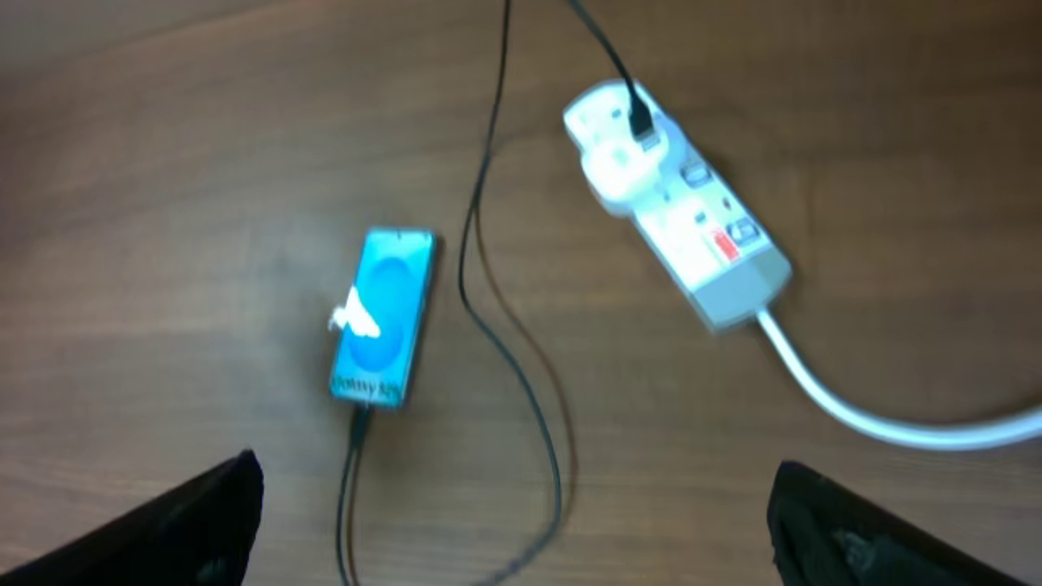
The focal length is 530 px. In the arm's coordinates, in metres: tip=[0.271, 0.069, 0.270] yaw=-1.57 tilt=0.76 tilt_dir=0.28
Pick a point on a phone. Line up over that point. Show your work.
Phone: pixel (381, 311)
Spot straight below the gripper: (624, 463)
Gap right in the image: about -0.189 m
Gap up in the image: about 0.115 m
Image right, in the arm's axes = (cos(yaw), sin(yaw)) = (cos(-1.57), sin(-1.57)) = (0.001, -1.000)
Image up, in the arm's axes = (-sin(yaw), cos(yaw)) = (1.000, 0.001)
Move = gap right * image right + gap up * image up = -0.189 * (0.001, -1.000) + 0.115 * (1.000, 0.001) = (0.115, 0.189) m
Goal = tip + move = (0.271, 0.069) + (0.115, 0.189) = (0.386, 0.258) m
Distance to move = sqrt(0.115^2 + 0.189^2) = 0.221 m
Lined up before the move (within 0.02 m)? 0.221 >= 0.02, so no
